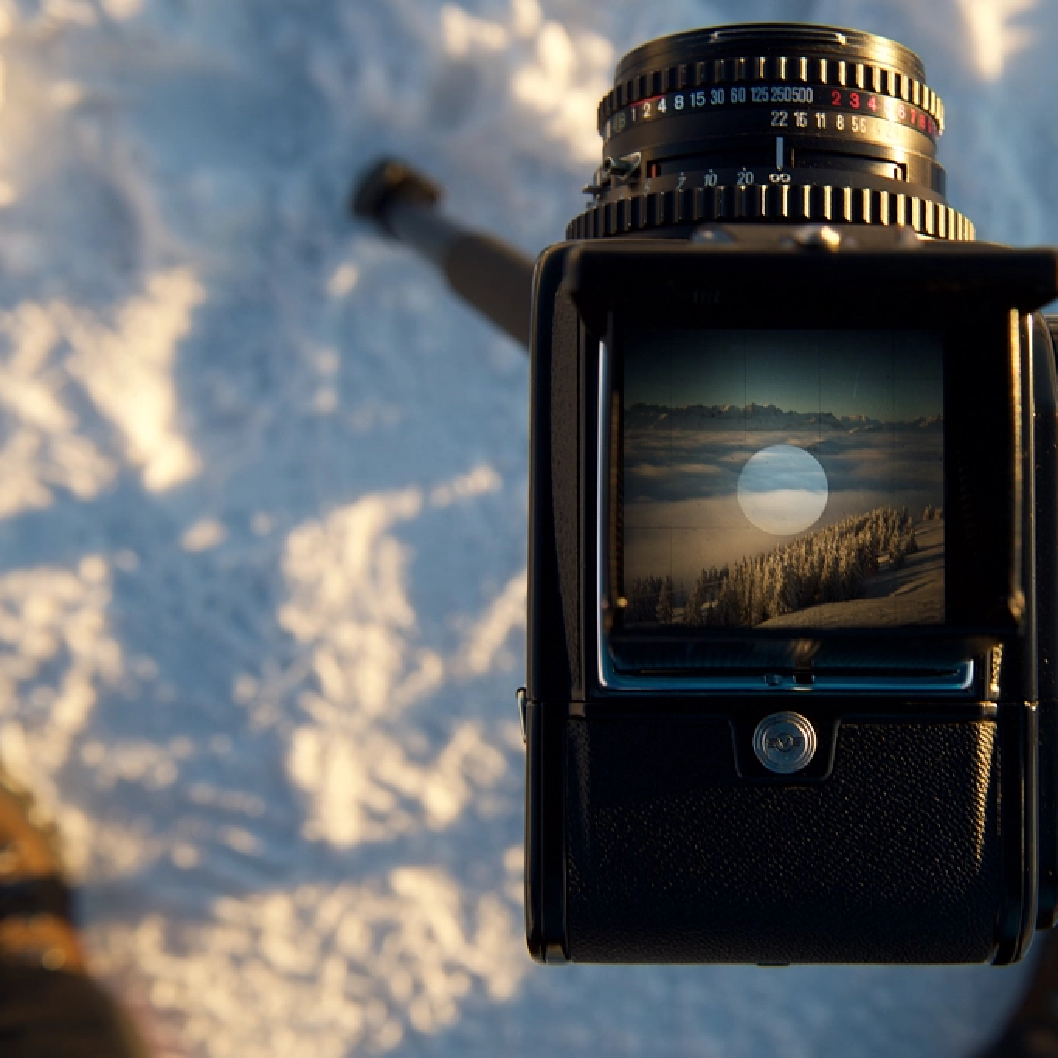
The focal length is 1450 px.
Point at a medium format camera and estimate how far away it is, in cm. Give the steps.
Pixel: (795, 526)
Opposite edges: (782, 24), (809, 957)
Apparent size = sqrt((809 - 782)^2 + (957 - 24)^2) = 933 px
Real size: about 16.6 cm
Depth = focal length * real size / apparent size = 1450 * 16.6 / 933 = 25.8 cm
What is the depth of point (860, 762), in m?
0.261
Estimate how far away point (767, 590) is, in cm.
24.8
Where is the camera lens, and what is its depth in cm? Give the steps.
Pixel: (770, 135)
Opposite edges: (604, 138), (942, 129)
Apparent size = sqrt((942 - 604)^2 + (138 - 129)^2) = 338 px
Real size: about 6.4 cm
Depth = focal length * real size / apparent size = 1450 * 6.4 / 338 = 27.5 cm
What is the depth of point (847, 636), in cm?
24.0
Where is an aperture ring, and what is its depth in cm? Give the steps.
Pixel: (771, 210)
Opposite edges: (571, 222), (971, 222)
Apparent size = 971 - 571 = 400 px
Real size: about 7.4 cm
Depth = focal length * real size / apparent size = 1450 * 7.4 / 400 = 26.8 cm
